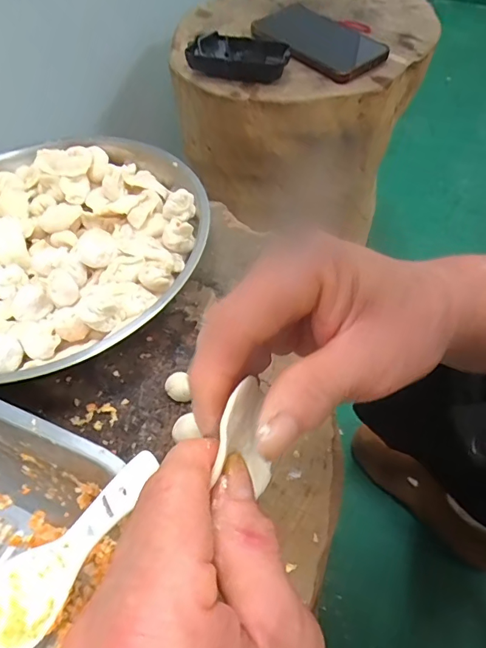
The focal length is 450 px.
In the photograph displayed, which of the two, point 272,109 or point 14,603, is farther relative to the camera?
point 272,109

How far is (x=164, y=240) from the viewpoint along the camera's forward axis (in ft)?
1.192

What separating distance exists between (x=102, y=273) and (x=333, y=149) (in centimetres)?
35.0

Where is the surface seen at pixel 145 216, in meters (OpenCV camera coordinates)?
(-0.080, -0.088, 0.372)

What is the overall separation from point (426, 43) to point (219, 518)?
0.641 metres

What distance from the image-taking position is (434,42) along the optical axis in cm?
55.8

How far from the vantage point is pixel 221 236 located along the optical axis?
0.404 meters

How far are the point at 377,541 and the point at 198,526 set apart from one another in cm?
58.0

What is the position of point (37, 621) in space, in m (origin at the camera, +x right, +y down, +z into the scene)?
(-0.101, 0.146, 0.222)

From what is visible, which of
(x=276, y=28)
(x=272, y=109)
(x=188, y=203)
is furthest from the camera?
(x=276, y=28)

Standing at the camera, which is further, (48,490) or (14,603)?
(48,490)

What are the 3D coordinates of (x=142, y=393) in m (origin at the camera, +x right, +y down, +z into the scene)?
(-0.069, 0.048, 0.312)

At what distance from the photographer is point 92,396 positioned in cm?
31.3

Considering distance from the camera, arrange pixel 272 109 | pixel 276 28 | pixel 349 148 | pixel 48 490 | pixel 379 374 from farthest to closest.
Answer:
pixel 276 28, pixel 349 148, pixel 272 109, pixel 48 490, pixel 379 374

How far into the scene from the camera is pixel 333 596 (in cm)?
57.1

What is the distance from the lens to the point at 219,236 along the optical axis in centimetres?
40.4

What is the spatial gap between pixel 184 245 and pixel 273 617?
0.288 m

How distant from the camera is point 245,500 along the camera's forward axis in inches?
5.57

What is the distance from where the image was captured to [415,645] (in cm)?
53.5

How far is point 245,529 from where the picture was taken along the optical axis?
134mm

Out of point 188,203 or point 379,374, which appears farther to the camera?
point 188,203

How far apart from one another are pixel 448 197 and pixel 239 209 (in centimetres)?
68.4

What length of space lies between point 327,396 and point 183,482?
0.052 m
